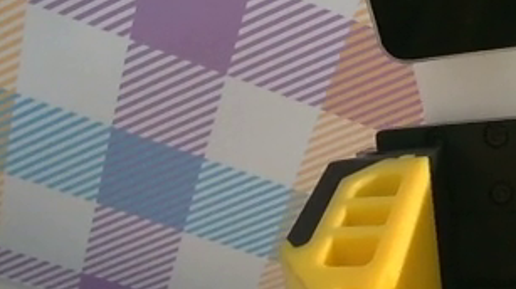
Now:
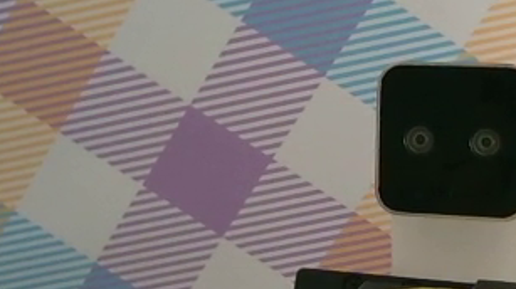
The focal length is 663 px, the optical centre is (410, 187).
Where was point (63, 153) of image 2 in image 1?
[39, 24]
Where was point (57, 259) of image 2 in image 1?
[75, 131]
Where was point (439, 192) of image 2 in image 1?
moved
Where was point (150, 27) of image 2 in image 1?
out of view
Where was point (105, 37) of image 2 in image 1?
out of view
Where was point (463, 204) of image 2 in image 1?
moved
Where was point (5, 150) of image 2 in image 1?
out of view
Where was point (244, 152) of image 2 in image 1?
out of view
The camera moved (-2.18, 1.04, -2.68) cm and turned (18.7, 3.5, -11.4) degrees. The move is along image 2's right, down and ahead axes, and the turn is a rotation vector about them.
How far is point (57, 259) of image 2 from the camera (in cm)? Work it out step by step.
In image 1: (75, 131)
Lens distortion: small
With the camera's turn undone = (75, 131) rotated by (-18.7, -3.5, 11.4) degrees = (16, 277)
Shift in x = 16 - 57 = -41 px
Pixels from centre = 16 - 410 = -394 px
Depth = (focal length * move right - pixels from centre * move ahead) / shift = (663 * (-2.18) - (-394) * (-2.68)) / (-41) = (-1445.34 - 1055.92) / (-41) = -2501.26 / (-41) = 61.0 cm
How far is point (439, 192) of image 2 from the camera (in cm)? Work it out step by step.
In image 1: it moved, so can't triangulate
Depth ~ 18.2 cm
